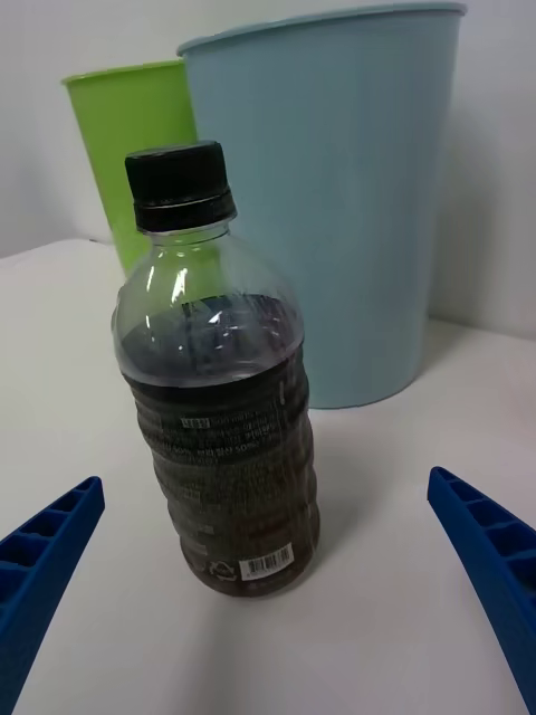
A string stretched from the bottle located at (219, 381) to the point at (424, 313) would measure 22.0 cm.
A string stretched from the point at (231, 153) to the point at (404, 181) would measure 9.4 cm.
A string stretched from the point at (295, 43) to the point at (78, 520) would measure 20.8 cm.
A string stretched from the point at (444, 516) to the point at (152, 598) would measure 14.2 cm.
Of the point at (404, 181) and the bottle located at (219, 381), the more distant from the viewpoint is the point at (404, 181).
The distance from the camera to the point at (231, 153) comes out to 23.4 cm.
